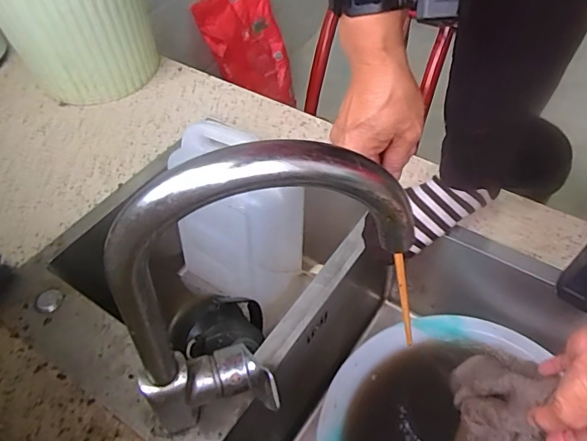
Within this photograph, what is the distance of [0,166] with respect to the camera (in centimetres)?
75.1

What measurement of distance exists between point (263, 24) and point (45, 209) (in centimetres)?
140.7

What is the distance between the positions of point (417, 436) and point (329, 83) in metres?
1.043

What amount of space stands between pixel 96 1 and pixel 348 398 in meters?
0.662

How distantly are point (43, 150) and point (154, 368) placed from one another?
0.549 metres

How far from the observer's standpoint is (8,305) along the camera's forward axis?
1.899ft

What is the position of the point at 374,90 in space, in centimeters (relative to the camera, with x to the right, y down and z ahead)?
(6.1, -9.7, 35.6)

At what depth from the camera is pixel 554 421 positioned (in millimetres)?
365

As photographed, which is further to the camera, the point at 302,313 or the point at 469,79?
the point at 302,313

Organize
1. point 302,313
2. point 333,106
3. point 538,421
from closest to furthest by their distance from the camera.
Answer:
point 538,421
point 302,313
point 333,106

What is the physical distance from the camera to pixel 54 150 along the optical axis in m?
0.780

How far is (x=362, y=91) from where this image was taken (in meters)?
0.365

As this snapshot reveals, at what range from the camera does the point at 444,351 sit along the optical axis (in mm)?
622

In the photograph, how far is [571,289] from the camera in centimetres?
33.0

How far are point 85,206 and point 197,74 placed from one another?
333 mm

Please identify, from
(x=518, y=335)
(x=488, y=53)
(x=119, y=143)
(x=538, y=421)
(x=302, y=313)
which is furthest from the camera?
(x=119, y=143)

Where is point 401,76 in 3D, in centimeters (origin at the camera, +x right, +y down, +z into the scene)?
(8.0, -10.6, 35.0)

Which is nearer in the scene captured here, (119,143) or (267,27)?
(119,143)

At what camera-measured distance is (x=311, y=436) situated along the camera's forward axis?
2.102ft

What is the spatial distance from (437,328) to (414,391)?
0.092m

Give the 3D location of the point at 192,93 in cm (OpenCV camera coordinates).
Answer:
(-17.4, -21.9, 84.0)

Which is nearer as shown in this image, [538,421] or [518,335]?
[538,421]

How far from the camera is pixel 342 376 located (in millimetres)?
594
